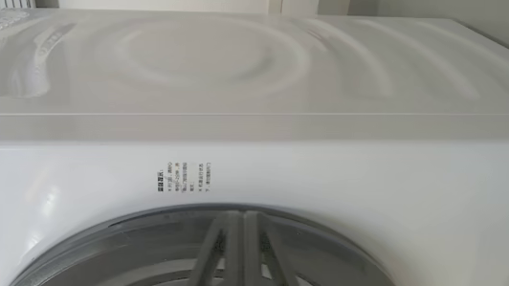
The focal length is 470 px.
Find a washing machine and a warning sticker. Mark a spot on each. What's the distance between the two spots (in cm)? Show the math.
Washing machine: at (11, 167), depth ≈ 39.4 cm
Warning sticker: at (186, 177), depth ≈ 40.9 cm
Difference in the image plane ≈ 14.4 cm
Depth difference = 40.9 - 39.4 = 1.5 cm
Straight-line distance = √(difference in the image plane² + depth difference²) = √(14.4² + 1.5²) = 14.5 cm
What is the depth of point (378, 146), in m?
0.417
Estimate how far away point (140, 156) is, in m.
0.401
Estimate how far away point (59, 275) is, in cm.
42.2
